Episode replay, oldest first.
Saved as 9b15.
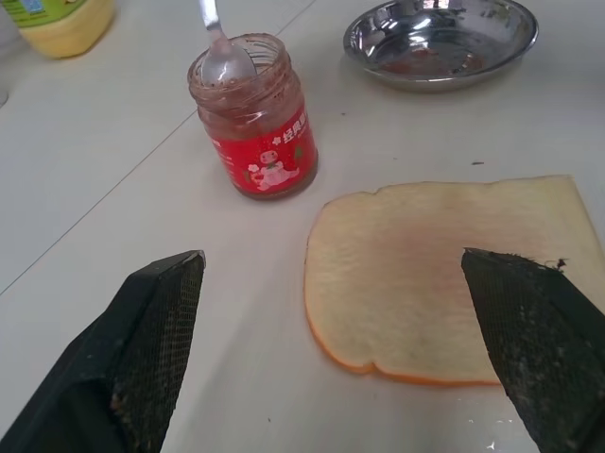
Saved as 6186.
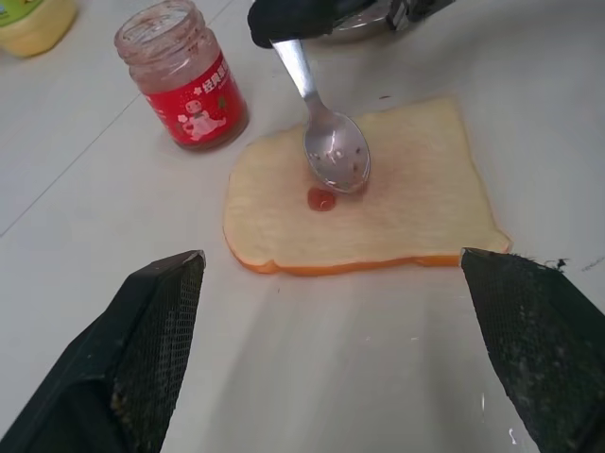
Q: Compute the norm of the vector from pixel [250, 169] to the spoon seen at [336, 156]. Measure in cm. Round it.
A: A string stretched from pixel [250, 169] to the spoon seen at [336, 156] would measure 6 cm.
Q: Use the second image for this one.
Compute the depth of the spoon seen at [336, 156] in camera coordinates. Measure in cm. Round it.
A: Seen from the camera, the spoon seen at [336, 156] lies at a depth of 18 cm.
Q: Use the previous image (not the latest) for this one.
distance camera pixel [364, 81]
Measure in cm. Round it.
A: The distance from the camera to pixel [364, 81] is 30 cm.
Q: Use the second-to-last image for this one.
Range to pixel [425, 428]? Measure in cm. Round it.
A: The image puts pixel [425, 428] at a depth of 14 cm.
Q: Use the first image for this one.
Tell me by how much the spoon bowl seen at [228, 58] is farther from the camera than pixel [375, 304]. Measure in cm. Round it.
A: Relative to the camera, the spoon bowl seen at [228, 58] is deeper than pixel [375, 304] by 3 cm.
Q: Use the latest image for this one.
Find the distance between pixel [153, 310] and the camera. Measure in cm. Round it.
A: The depth of pixel [153, 310] is 7 cm.
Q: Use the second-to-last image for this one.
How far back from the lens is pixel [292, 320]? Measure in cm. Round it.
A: From the lens, pixel [292, 320] is about 18 cm away.
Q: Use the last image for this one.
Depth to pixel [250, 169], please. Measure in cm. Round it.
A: Pixel [250, 169] is at a depth of 22 cm.
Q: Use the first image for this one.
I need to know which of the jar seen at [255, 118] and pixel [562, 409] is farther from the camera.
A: Of the jar seen at [255, 118] and pixel [562, 409], the one farther from the camera is the jar seen at [255, 118].
